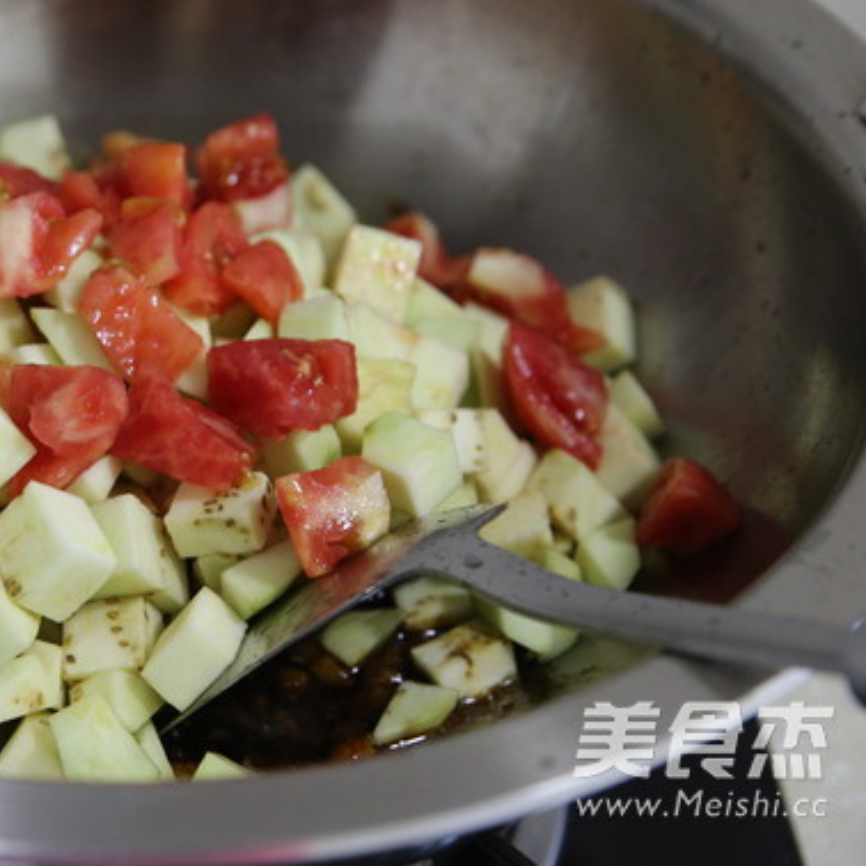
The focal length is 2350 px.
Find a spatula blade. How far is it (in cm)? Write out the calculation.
Position in the image: (333, 596)
Endpoints: (166, 725), (498, 505)
Size in the image = √((498 - 166)² + (725 - 505)²) = 398 px
Real size ≈ 7.8 cm
Depth = focal length × real size / size in the image = 2350 × 7.8 / 398 = 46.1 cm
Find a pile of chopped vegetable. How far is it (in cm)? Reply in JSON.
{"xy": [85, 454], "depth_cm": 46.7}
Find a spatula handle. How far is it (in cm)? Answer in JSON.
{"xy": [670, 617], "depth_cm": 39.8}
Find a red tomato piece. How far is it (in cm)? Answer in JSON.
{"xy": [8, 248], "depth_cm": 48.6}
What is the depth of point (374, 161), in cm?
59.1
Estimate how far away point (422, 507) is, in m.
0.476
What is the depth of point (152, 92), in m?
0.601
